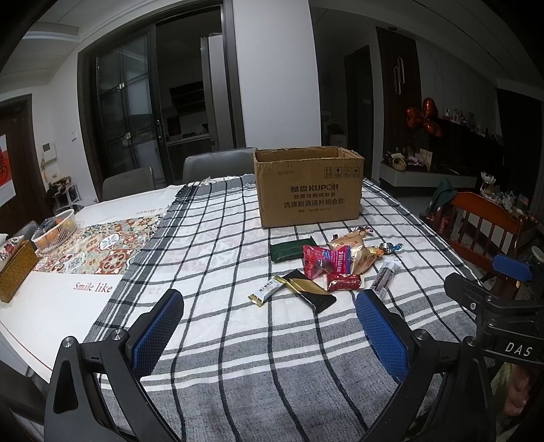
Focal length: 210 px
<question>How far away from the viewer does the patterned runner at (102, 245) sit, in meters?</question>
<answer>0.471</answer>
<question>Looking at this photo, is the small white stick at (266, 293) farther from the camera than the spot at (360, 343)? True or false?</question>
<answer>True.</answer>
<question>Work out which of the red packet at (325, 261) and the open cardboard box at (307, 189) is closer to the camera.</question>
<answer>red packet</answer>
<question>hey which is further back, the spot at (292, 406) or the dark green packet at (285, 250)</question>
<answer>dark green packet at (285, 250)</answer>
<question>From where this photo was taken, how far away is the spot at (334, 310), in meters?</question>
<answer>0.267</answer>
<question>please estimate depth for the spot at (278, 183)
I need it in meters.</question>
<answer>0.410</answer>
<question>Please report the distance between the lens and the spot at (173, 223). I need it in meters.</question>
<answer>0.538</answer>
